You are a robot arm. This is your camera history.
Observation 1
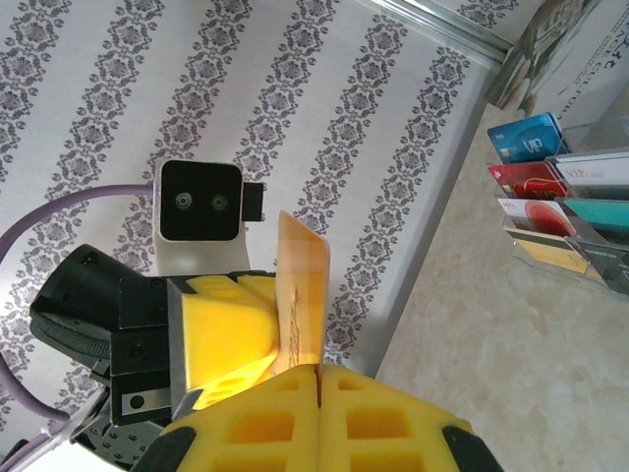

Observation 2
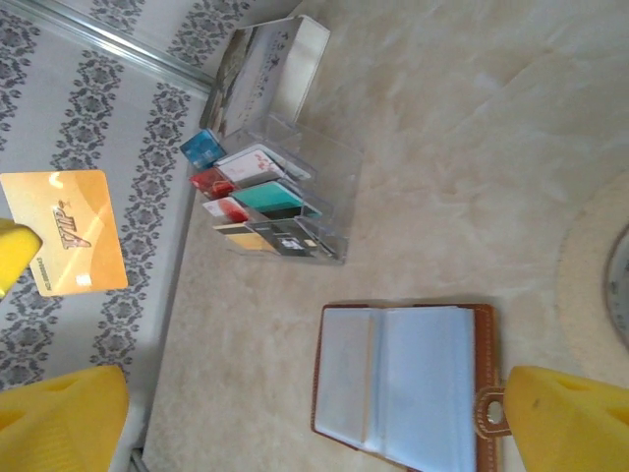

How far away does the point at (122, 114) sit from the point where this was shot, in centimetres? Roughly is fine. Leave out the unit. 73
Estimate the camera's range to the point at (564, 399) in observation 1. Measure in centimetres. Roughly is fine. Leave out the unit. 31
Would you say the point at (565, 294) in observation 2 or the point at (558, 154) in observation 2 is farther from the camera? point at (558, 154) in observation 2
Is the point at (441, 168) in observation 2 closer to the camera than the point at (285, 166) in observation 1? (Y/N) Y
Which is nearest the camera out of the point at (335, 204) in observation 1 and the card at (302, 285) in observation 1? card at (302, 285) in observation 1
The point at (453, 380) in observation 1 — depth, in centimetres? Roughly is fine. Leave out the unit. 46
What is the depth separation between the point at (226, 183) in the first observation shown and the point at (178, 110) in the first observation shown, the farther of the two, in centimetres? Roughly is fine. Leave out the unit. 45
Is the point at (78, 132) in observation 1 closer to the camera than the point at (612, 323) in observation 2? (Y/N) N
